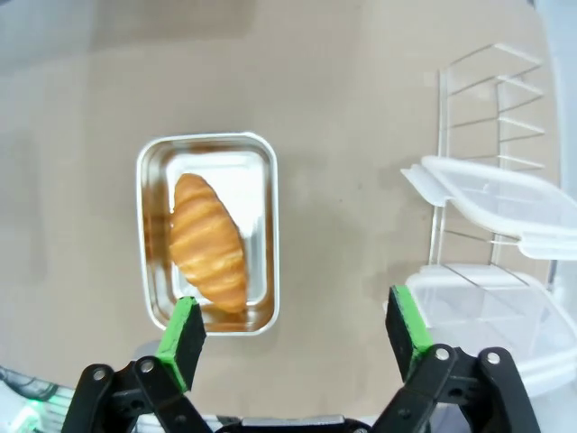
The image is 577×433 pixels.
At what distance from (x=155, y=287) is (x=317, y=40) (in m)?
0.307

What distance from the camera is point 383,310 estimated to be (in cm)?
35.7

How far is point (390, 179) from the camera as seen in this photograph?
0.337 metres

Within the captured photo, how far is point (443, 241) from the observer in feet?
1.139

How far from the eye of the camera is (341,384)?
368 mm

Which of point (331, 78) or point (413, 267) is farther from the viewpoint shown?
point (413, 267)

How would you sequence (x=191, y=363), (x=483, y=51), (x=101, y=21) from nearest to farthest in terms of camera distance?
(x=191, y=363) < (x=101, y=21) < (x=483, y=51)

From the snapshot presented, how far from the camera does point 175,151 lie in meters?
0.308

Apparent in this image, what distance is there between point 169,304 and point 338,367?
0.209m

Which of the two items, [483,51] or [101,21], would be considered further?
[483,51]

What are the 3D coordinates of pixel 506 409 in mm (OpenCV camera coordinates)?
(57, 49, 63)

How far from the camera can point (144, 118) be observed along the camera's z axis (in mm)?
318

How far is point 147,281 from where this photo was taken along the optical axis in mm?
286

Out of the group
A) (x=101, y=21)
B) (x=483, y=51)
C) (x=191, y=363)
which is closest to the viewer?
(x=191, y=363)

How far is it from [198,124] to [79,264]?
21.9 centimetres

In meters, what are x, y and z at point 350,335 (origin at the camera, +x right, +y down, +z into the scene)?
(0.071, 0.128, 0.359)

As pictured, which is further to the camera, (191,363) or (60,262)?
(60,262)

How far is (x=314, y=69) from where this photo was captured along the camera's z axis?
319mm

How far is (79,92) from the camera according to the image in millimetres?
310

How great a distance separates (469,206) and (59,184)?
0.416 meters

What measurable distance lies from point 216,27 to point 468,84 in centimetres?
29.7

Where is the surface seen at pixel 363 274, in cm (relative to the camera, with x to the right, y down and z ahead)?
(8.2, 5.6, 35.0)

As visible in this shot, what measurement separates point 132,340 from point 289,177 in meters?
0.269
